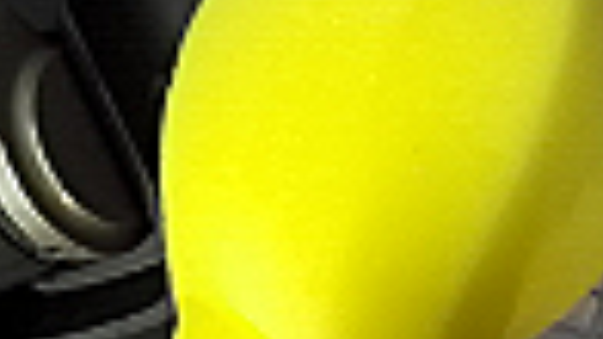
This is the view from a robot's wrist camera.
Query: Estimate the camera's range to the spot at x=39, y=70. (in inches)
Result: The camera is 10.1 in from the spot at x=39, y=70.
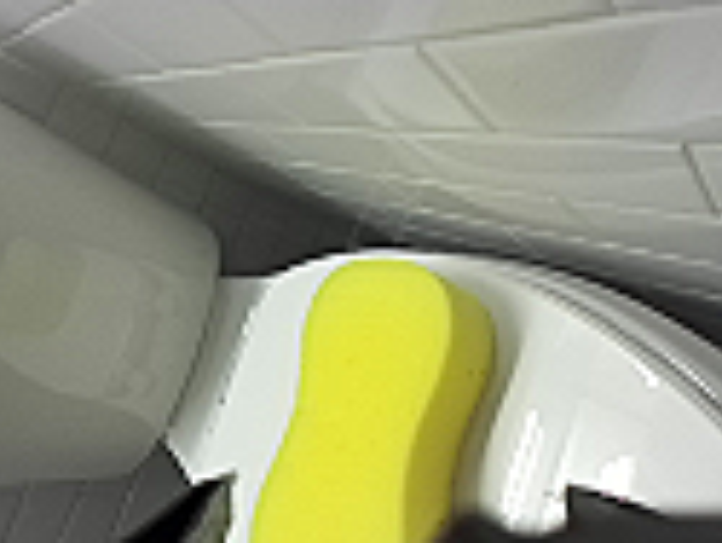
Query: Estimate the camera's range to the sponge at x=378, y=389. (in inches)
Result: The camera is 12.2 in from the sponge at x=378, y=389.
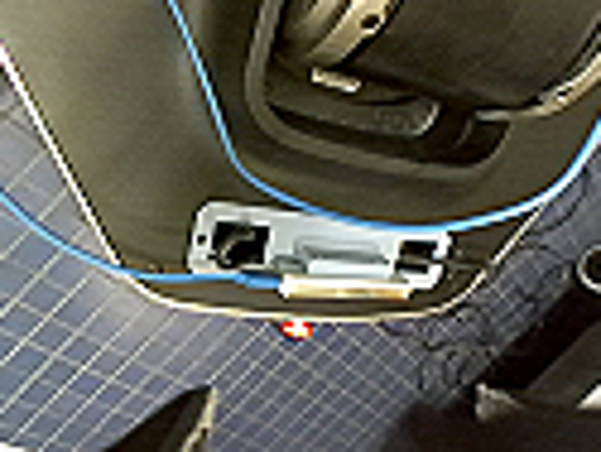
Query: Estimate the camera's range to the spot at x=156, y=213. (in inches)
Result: The camera is 10.7 in from the spot at x=156, y=213.
